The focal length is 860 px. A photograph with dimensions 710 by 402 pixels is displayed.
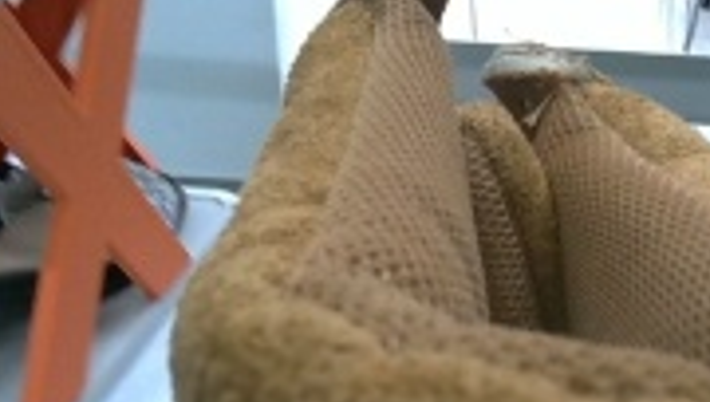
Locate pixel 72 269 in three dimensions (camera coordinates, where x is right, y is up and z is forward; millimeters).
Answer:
(-102, -26, 325)

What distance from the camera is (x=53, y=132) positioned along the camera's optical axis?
307 mm

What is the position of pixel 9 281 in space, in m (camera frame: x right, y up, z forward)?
(-0.139, -0.034, 0.364)

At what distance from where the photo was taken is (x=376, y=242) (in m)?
0.065

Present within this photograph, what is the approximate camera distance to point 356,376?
54 mm

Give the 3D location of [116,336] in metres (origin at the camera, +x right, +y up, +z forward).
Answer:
(-0.102, -0.059, 0.378)

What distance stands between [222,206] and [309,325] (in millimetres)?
435

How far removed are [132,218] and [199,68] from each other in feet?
4.869

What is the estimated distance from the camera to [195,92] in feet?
6.008

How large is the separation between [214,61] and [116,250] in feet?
4.879

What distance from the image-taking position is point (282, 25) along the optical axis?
5.839 ft

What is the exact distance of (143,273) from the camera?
381 millimetres

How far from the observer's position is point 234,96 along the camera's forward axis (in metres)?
1.830

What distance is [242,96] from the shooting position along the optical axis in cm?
183.0

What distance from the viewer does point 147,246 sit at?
0.382m
